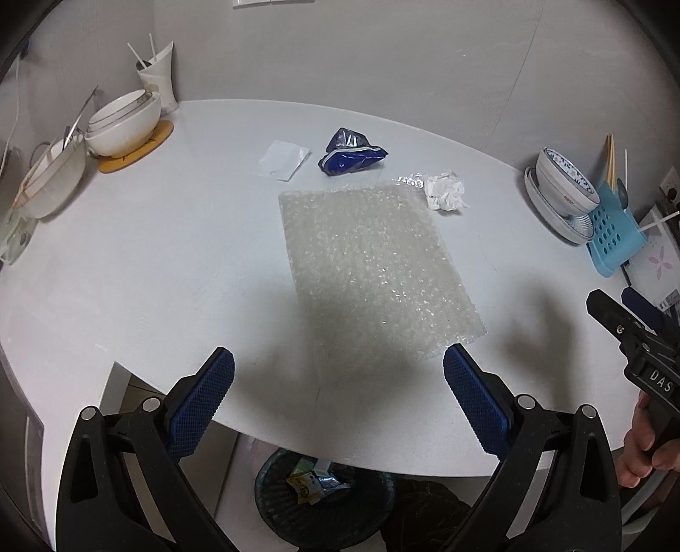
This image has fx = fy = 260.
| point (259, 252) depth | 26 cm. |
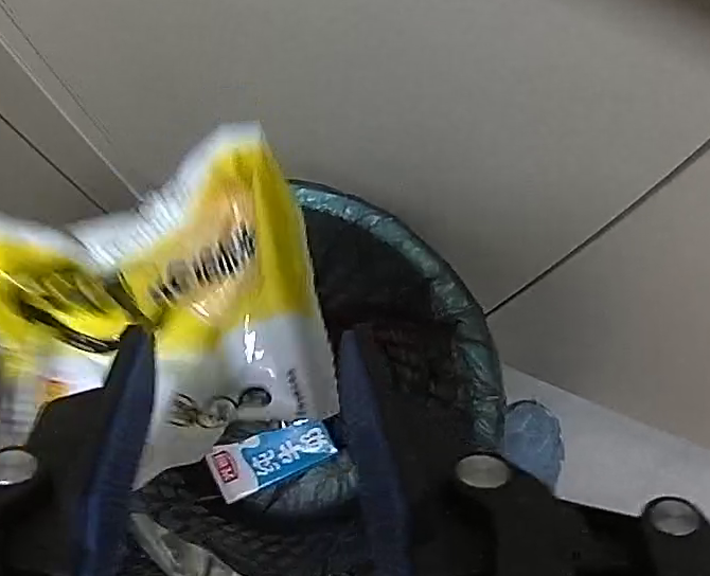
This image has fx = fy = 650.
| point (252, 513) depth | 55 cm. |
